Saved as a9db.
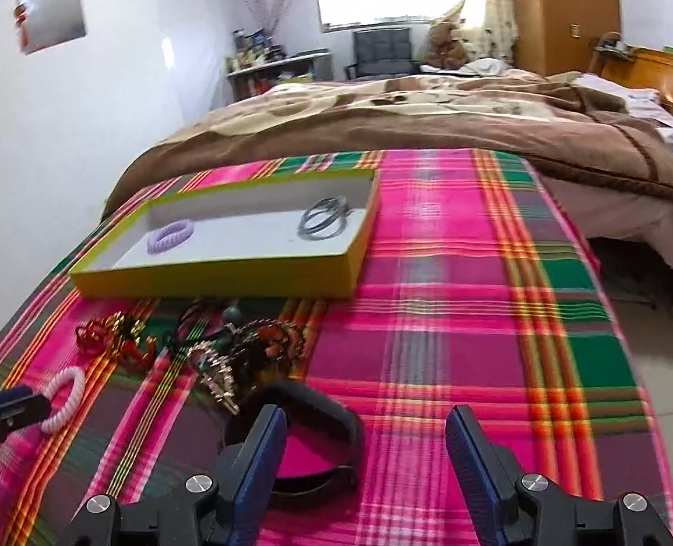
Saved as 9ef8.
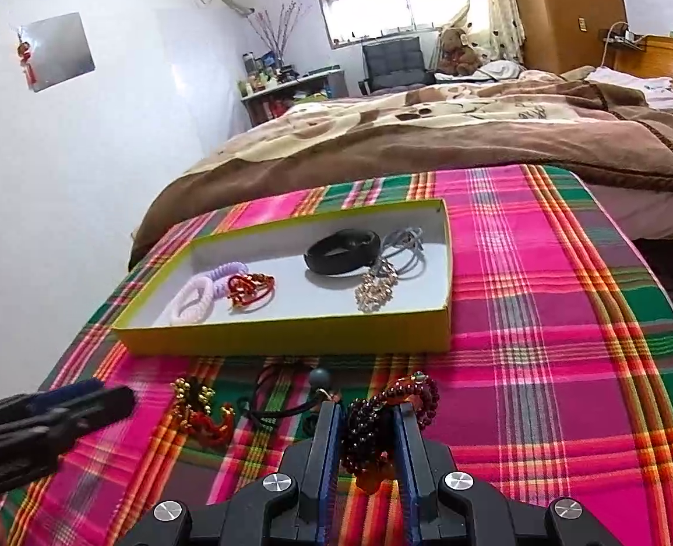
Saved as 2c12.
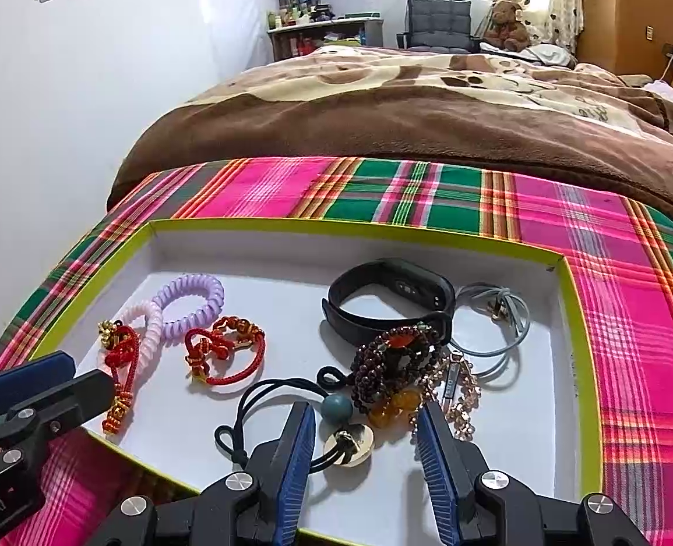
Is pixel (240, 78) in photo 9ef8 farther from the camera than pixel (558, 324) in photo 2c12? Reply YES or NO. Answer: YES
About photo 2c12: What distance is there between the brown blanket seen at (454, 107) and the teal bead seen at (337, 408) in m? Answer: 0.706 meters
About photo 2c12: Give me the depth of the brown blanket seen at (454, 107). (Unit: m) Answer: 0.664 meters
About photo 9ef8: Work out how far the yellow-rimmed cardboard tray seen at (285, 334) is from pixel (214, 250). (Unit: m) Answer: 0.207 meters
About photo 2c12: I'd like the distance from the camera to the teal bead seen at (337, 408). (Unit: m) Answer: 0.136 meters
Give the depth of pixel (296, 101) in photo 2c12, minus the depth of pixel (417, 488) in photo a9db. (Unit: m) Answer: 0.612 meters
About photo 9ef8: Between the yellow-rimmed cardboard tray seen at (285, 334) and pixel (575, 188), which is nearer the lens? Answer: The yellow-rimmed cardboard tray seen at (285, 334)
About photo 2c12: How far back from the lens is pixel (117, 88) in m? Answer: 1.246 meters
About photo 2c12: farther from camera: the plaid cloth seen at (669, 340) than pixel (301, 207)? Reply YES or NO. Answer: NO
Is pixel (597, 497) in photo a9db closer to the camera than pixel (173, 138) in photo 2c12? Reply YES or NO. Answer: YES
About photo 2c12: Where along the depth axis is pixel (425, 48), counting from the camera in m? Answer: 2.029 meters
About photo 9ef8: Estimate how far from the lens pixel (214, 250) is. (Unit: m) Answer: 0.386 meters
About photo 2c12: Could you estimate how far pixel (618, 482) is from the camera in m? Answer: 0.097 meters
